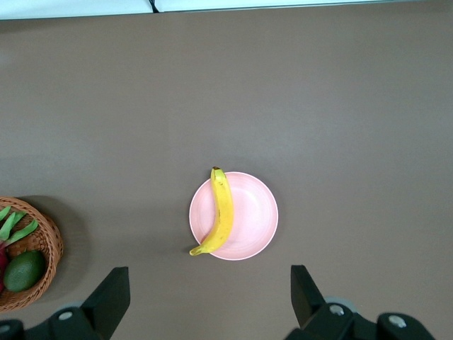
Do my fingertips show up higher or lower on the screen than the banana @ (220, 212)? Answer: Lower.
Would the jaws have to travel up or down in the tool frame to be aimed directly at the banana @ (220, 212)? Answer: Down.
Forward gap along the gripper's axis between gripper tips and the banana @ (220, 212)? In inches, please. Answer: Approximately 16.0 in.
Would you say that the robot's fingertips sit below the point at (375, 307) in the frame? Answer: No.
